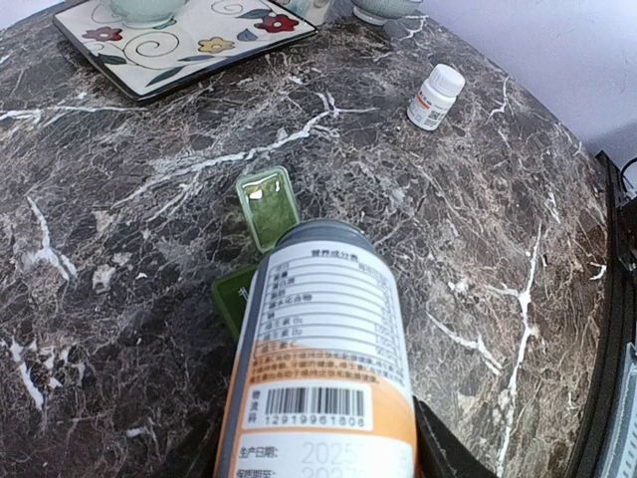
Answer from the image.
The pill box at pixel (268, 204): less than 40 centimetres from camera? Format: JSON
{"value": true}
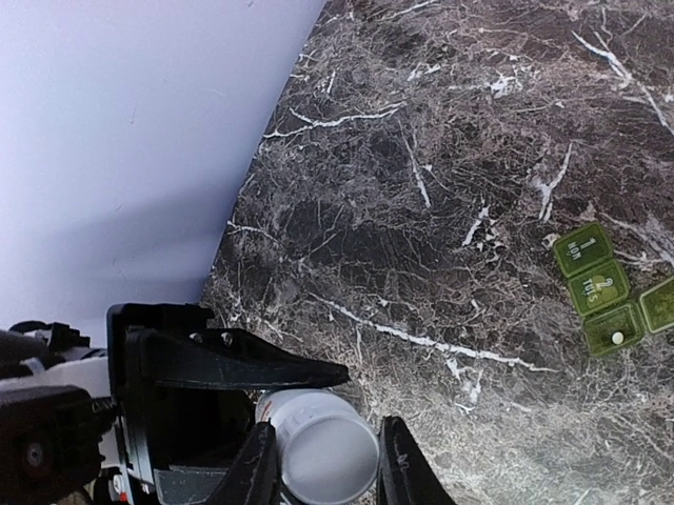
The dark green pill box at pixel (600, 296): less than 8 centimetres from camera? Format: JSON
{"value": false}
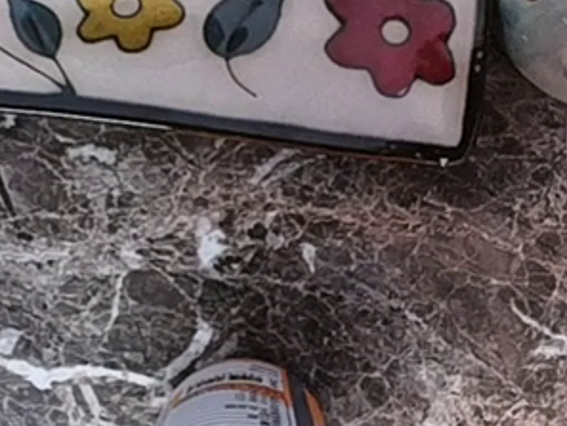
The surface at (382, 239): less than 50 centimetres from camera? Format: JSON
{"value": true}
